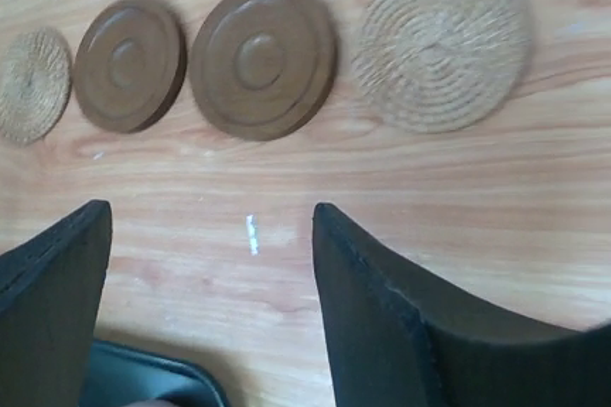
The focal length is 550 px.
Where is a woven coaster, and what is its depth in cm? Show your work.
Position in the image: (443, 45)
Endpoints: (364, 25), (522, 70)
Apparent size = √((522 − 364)² + (70 − 25)²) = 164 px
Real size ≈ 9.2 cm
Distance from the camera = focal length × real size / apparent size = 550 × 9.2 / 164 = 30.9 cm
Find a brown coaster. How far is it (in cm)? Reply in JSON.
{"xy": [263, 52], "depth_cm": 36.9}
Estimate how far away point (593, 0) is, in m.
0.278
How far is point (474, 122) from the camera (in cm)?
29.7
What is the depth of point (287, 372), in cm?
33.6
